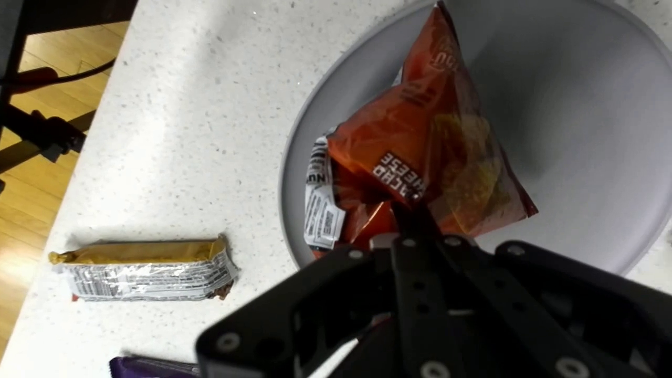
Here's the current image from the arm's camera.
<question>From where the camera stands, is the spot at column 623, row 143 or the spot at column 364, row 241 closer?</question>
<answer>spot at column 364, row 241</answer>
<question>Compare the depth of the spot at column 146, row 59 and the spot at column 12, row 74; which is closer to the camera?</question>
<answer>spot at column 146, row 59</answer>
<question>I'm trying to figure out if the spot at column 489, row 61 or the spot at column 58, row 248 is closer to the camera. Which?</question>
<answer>spot at column 489, row 61</answer>
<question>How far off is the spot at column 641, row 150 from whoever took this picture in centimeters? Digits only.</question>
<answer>25.1</answer>
